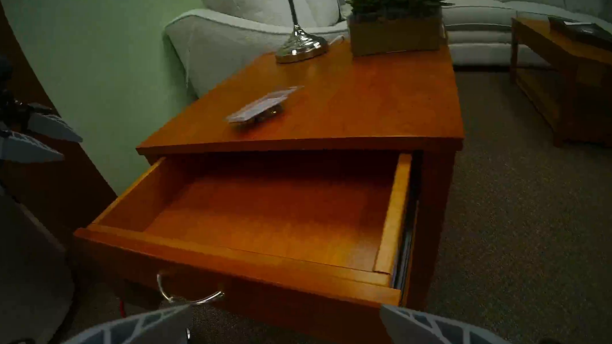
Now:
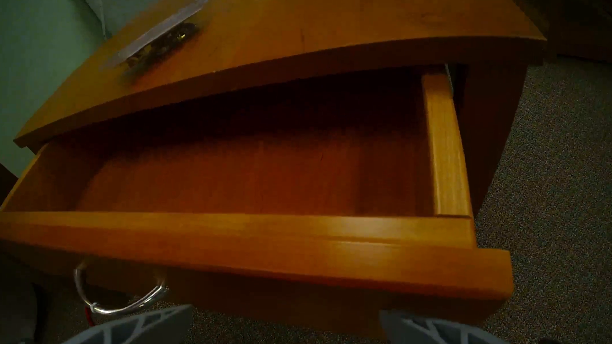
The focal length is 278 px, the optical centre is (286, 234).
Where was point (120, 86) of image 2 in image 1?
[234, 134]
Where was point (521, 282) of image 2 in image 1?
[501, 326]
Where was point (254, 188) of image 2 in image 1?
[303, 205]
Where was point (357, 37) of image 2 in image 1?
[370, 133]
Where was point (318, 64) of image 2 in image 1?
[350, 144]
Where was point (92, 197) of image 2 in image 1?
[188, 199]
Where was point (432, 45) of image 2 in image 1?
[405, 140]
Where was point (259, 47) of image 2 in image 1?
[321, 130]
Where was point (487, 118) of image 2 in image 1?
[437, 178]
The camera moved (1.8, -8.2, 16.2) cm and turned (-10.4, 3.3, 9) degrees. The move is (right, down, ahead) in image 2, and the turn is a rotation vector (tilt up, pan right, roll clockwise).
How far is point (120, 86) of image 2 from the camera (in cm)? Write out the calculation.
Same point in image 1: (234, 134)
Lens distortion: too large to triangulate
Depth by eye: about 23.8 cm
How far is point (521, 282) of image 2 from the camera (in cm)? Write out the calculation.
Same point in image 1: (501, 326)
Lens distortion: too large to triangulate
Depth by eye: about 57.6 cm
